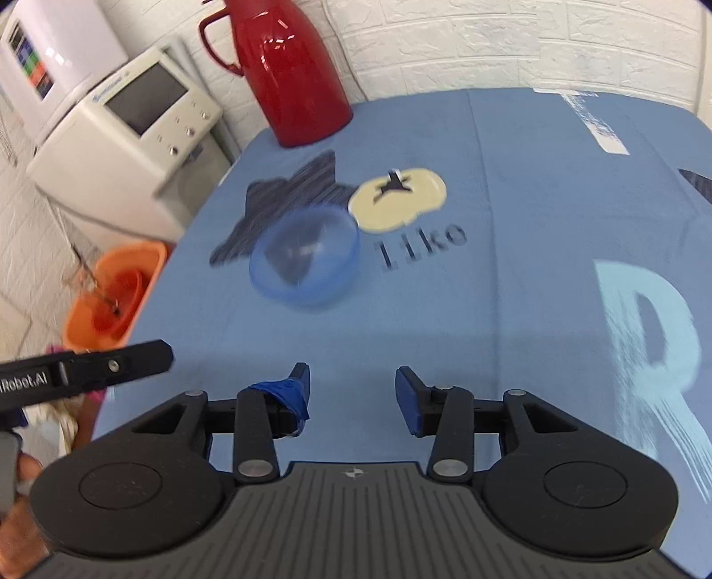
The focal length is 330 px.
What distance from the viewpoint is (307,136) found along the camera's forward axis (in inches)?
19.01

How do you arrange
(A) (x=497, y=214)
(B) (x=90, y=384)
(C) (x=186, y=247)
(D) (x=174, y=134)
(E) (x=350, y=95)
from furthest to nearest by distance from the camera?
(E) (x=350, y=95) → (D) (x=174, y=134) → (C) (x=186, y=247) → (A) (x=497, y=214) → (B) (x=90, y=384)

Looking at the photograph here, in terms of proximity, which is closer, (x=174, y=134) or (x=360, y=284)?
(x=360, y=284)

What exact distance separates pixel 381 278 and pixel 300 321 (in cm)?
8.0

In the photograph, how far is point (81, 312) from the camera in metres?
0.608

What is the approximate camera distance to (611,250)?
229mm

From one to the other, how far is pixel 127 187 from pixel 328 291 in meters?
0.484

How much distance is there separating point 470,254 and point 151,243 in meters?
0.634

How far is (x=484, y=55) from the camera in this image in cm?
40.8

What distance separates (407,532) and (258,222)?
0.401 metres

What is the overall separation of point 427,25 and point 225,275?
476 millimetres

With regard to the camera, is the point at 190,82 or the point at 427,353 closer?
the point at 427,353

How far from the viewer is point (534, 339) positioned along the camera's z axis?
0.706 feet

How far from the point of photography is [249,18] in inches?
13.35

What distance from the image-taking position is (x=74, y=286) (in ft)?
1.697

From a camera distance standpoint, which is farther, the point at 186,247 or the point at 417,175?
the point at 186,247

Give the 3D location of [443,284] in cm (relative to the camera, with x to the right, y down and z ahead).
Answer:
(7.3, -0.5, 26.7)

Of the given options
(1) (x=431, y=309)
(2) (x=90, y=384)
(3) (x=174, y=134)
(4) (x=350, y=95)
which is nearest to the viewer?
(2) (x=90, y=384)

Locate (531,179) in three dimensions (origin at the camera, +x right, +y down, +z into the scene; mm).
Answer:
(187, -118, 304)

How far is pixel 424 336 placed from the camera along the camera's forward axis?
24.7 centimetres

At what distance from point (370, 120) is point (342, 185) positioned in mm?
168

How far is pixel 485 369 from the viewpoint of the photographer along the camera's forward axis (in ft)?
0.711

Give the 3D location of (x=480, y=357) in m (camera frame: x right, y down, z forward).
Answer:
(0.089, 0.047, 0.222)
